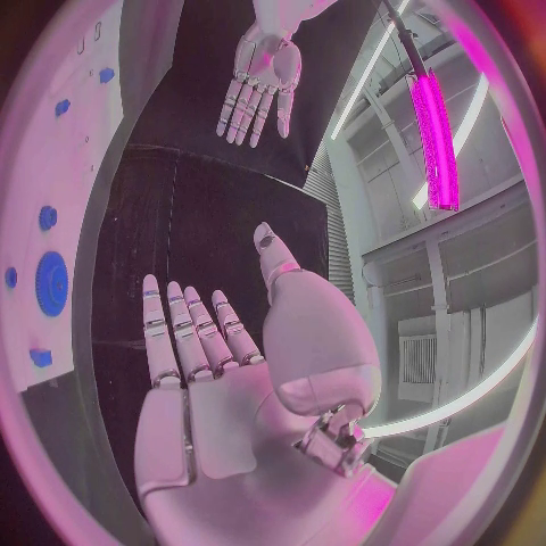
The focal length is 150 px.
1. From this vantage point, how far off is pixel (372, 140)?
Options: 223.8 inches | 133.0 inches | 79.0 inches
79.0 inches
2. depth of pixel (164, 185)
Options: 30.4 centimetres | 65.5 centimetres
65.5 centimetres
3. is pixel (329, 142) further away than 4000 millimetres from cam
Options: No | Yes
No
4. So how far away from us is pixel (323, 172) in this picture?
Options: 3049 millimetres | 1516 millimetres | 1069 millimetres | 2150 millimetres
1516 millimetres
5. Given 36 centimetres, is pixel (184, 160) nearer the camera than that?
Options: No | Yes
No
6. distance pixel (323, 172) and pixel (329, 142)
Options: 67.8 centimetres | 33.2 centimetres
67.8 centimetres
